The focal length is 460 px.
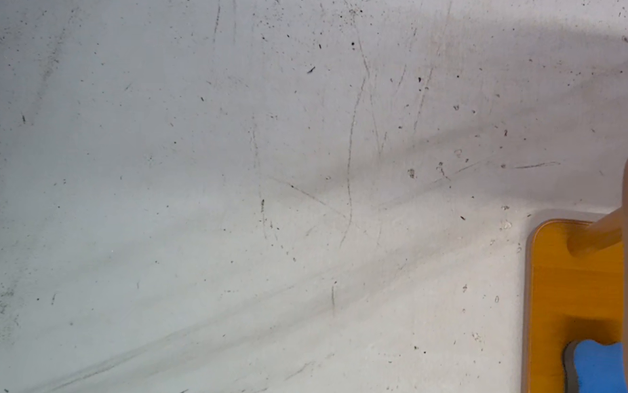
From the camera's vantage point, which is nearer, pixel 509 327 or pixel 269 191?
pixel 509 327

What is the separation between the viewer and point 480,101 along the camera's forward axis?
301mm

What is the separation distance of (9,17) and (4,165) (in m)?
0.10

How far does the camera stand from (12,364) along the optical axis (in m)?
0.31

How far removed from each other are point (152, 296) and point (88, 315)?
1.48 inches

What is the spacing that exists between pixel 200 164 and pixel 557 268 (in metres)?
0.23

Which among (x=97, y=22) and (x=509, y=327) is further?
(x=97, y=22)

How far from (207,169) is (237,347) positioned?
108 millimetres

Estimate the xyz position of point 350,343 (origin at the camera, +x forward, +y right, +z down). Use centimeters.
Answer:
(27.6, 2.3, 8.4)

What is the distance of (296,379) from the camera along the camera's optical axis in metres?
0.28

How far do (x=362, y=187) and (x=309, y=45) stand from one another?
10.0 cm

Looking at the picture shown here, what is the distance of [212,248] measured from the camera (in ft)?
1.01

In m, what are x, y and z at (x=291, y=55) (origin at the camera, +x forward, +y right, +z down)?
(0.335, -0.011, -0.086)

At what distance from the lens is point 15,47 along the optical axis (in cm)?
37.0

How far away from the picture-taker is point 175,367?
11.57 inches

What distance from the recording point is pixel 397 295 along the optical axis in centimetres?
27.8

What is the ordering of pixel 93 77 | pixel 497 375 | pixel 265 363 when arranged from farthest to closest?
pixel 93 77
pixel 265 363
pixel 497 375

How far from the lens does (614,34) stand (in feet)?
0.97

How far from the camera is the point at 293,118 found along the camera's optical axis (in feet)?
1.06

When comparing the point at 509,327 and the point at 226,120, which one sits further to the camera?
the point at 226,120

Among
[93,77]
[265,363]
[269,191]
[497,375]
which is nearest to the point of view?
[497,375]

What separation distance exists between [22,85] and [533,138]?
33.3cm

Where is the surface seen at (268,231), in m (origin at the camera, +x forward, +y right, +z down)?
(0.305, -0.025, 0.022)
